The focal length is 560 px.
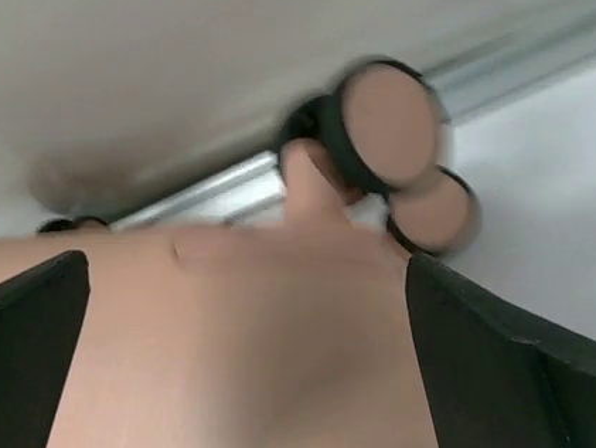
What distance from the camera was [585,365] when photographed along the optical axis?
0.079 meters

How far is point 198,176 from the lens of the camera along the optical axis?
0.489 m

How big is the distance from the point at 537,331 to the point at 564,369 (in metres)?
0.018

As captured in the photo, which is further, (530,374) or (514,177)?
(514,177)

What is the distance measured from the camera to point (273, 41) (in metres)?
0.357

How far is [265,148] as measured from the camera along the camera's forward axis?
47.2cm

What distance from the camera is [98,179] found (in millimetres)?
444

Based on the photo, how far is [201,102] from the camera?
0.396 meters

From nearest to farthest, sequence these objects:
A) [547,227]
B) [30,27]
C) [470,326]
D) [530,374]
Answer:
[530,374] → [470,326] → [30,27] → [547,227]

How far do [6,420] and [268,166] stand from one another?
0.370 meters

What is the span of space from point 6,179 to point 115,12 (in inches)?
7.05

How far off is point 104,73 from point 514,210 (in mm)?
282

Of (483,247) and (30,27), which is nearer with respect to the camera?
(30,27)

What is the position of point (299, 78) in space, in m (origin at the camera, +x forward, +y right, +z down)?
(0.400, 0.000, -0.105)

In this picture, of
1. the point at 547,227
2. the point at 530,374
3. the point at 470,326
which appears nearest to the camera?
the point at 530,374

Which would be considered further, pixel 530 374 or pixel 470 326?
pixel 470 326

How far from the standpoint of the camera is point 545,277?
1.189 feet

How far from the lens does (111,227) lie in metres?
0.512

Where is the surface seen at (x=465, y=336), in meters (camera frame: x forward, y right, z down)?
(0.108, 0.031, 0.021)

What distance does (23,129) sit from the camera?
361 millimetres

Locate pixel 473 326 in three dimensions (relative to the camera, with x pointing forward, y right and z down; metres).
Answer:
(0.104, 0.031, 0.019)

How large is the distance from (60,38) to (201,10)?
8.3cm

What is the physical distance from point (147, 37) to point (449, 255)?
0.242m
